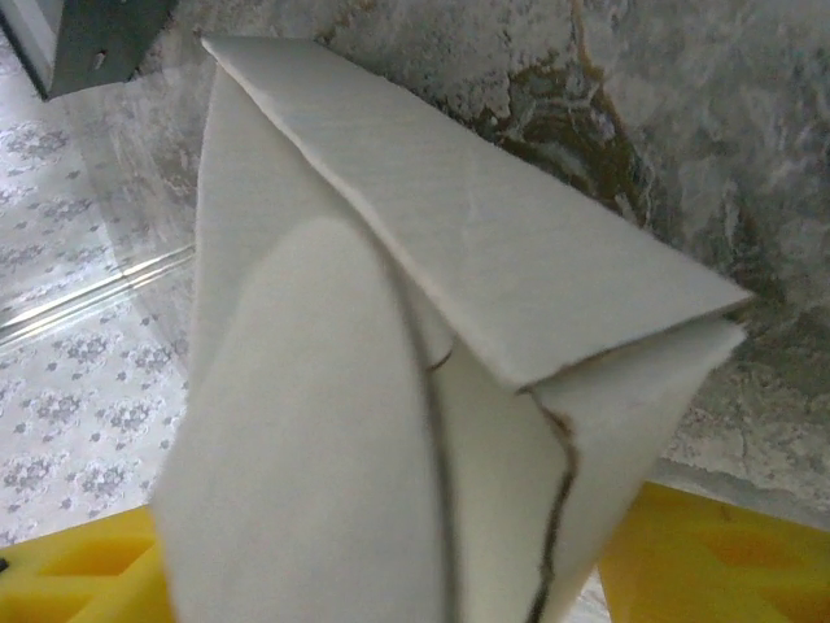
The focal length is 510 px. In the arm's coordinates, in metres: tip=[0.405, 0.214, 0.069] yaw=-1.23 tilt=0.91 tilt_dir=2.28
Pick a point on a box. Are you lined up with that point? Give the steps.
Box: at (454, 260)
Where the gripper would land if lowered straight down: (588, 368)
Offset right in the image ≈ -0.003 m
Offset up in the image ≈ 0.050 m
Image right, in the arm's axes = (cos(yaw), sin(yaw)) = (cos(-1.23), sin(-1.23)) = (0.334, -0.942)
Image up, in the arm's axes = (-sin(yaw), cos(yaw)) = (0.942, 0.334)
Move = offset right · image right + offset up · image up = -0.003 · (0.334, -0.942) + 0.050 · (0.942, 0.334) = (0.046, 0.020) m
New position = tip + move = (0.405, 0.214) + (0.046, 0.020) = (0.451, 0.234) m
Distance to move = √(0.046² + 0.020²) = 0.050 m
Lined up (within 0.02 m)? 0.050 ≥ 0.02, so no
